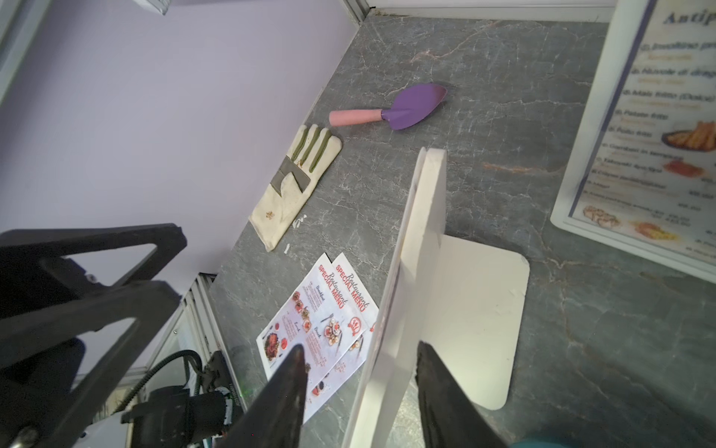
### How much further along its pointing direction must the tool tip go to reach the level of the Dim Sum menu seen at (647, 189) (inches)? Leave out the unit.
4.1

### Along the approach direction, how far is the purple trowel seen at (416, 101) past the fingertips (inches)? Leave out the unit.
14.4

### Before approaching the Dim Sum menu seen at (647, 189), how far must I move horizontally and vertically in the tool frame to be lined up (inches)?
7.8 to the right, 1.0 up

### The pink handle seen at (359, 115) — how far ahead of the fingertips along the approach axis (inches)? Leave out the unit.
15.9

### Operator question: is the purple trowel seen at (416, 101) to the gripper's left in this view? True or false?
False.

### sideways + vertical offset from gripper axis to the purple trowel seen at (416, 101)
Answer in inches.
3.3 to the right, 2.5 up

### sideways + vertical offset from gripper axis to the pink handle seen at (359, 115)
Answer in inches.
0.2 to the left, 1.6 up

